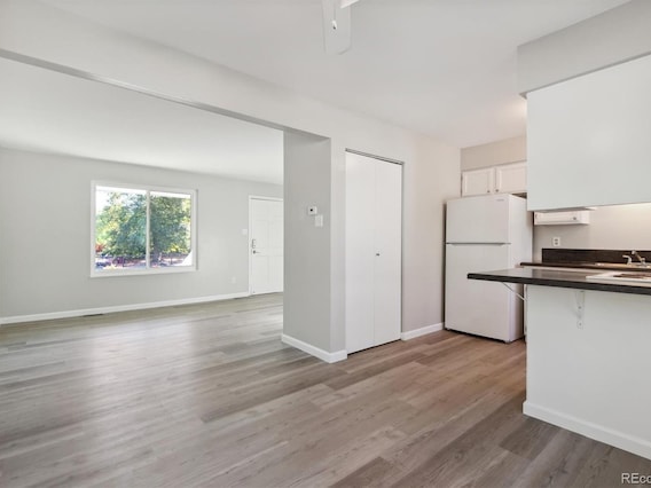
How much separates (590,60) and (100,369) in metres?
4.41

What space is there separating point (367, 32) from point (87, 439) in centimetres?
300

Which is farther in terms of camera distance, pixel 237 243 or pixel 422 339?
pixel 237 243

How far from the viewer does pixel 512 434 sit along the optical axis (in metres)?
2.03

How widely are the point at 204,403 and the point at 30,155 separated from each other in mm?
4806

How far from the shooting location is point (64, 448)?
1.92 m

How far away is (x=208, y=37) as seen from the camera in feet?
7.30

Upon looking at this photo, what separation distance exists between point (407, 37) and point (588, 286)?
1830 mm

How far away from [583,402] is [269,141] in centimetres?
398

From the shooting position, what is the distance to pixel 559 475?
166cm

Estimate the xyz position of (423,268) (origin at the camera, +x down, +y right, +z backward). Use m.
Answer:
(0.31, 1.22, -4.20)

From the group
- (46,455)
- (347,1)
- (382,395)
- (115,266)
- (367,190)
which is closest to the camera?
(347,1)

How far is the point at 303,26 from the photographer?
6.94ft

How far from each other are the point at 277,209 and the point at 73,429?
5896mm

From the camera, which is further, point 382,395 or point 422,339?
point 422,339

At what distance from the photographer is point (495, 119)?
3629mm

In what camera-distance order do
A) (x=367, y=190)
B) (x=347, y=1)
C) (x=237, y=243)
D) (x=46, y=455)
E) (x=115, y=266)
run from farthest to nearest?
(x=237, y=243)
(x=115, y=266)
(x=367, y=190)
(x=46, y=455)
(x=347, y=1)

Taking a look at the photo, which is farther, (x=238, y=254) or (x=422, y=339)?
(x=238, y=254)

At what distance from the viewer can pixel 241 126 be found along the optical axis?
381 centimetres

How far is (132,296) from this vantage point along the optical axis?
18.8ft

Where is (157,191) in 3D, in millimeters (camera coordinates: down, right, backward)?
(-921, -2959, -6027)

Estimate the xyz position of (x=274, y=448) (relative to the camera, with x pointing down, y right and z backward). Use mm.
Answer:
(1146, -285, -1908)

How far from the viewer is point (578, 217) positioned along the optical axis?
3.56 metres
